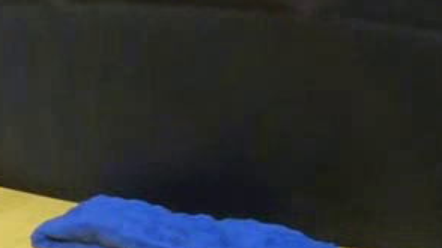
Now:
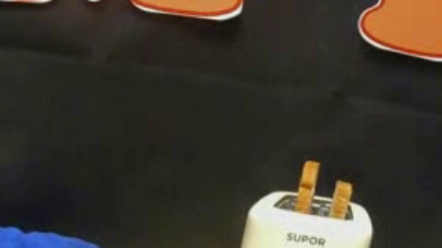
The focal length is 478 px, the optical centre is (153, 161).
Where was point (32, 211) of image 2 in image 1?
[229, 195]
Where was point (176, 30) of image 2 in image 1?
out of view
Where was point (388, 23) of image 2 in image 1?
out of view
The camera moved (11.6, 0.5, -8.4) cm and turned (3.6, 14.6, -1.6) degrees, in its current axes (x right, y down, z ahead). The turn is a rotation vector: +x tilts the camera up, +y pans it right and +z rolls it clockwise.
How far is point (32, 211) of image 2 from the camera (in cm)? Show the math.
Same point in image 1: (229, 195)
Lens distortion: too large to triangulate
Estimated depth ≈ 66.8 cm
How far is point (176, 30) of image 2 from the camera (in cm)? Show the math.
Same point in image 1: out of view, so can't triangulate
Estimated depth ≈ 57.2 cm
